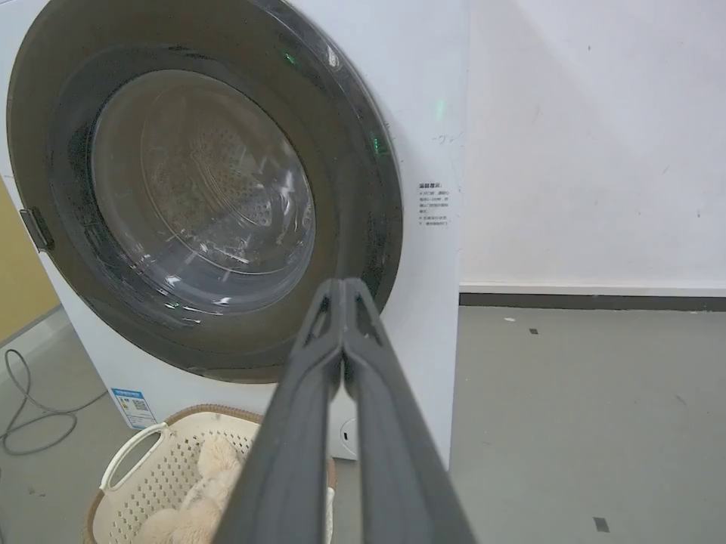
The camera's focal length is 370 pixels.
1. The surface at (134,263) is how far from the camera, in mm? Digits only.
500
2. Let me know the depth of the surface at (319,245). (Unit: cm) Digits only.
41
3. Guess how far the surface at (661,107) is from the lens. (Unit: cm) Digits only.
74
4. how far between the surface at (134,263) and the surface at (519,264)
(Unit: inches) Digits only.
33
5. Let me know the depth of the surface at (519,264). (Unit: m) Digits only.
0.94
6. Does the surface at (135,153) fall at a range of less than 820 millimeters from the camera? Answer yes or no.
Yes.
